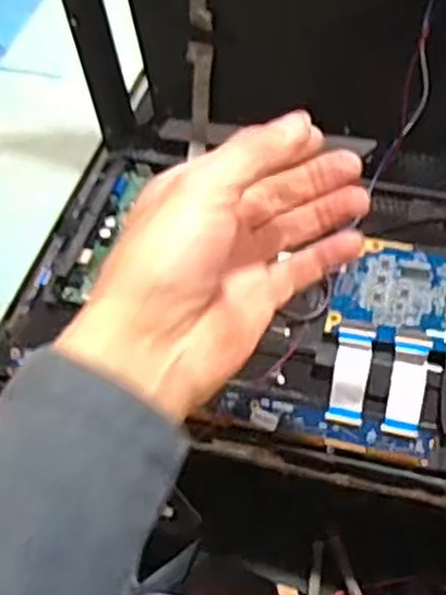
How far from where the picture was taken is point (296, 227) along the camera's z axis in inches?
15.49

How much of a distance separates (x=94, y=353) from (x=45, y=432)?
0.112 ft

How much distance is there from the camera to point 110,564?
282mm

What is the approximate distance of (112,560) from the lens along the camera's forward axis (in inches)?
11.14

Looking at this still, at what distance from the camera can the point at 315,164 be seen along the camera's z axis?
390mm

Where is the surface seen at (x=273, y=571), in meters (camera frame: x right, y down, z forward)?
(0.047, 0.252, 0.706)

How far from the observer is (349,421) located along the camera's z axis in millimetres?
552

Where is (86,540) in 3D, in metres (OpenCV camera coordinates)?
(-0.048, 0.088, 0.281)

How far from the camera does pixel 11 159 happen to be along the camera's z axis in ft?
2.57

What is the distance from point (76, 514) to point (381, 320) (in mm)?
332

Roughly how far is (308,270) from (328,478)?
0.24 meters

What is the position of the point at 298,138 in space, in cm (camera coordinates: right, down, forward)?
(3.3, -6.8, 33.7)

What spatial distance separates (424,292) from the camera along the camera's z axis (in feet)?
1.88

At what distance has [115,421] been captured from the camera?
295 mm

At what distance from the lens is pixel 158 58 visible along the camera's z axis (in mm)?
664
